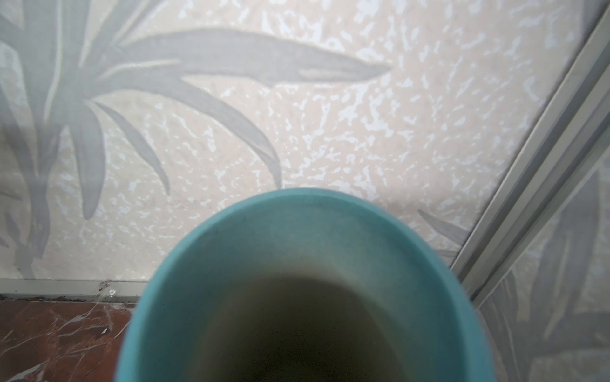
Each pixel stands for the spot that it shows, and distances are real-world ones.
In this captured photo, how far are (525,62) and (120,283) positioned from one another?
499 millimetres

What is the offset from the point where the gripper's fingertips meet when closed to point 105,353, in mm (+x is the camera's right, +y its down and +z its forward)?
(-202, 109, 132)

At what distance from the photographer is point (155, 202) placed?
0.814 ft

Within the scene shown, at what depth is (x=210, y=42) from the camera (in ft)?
0.550

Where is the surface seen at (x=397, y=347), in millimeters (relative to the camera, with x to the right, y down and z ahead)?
(34, 48, 72)

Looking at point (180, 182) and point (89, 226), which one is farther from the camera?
point (89, 226)

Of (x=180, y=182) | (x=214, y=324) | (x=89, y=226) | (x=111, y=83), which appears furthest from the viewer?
(x=89, y=226)

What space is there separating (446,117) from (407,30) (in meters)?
0.078

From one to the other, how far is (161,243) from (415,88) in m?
0.327

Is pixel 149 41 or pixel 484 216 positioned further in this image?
pixel 484 216

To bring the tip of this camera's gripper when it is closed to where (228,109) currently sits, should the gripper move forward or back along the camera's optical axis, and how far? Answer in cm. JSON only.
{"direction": "forward", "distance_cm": 9.9}

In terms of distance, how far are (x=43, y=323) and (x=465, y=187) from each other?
1.635 feet

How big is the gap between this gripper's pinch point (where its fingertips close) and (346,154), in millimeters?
155

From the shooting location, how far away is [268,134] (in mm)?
205

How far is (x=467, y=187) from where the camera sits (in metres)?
0.228

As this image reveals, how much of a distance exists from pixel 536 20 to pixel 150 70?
295mm

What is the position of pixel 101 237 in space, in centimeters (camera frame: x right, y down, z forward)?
(-25.2, 5.3, 27.6)

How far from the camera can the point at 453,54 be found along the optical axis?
0.166 m

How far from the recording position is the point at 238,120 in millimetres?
198

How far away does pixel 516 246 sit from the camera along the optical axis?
0.224m

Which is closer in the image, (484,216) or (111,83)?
(111,83)

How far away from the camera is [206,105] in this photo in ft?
0.631

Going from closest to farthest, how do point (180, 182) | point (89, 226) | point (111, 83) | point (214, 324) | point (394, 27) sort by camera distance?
point (214, 324)
point (394, 27)
point (111, 83)
point (180, 182)
point (89, 226)

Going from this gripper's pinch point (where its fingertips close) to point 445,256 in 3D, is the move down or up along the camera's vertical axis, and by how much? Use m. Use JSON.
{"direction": "down", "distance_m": 0.027}

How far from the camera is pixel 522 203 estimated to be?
0.203m

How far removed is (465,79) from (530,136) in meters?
0.082

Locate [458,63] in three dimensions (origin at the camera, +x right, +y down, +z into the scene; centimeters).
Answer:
(12.8, -9.5, 16.9)
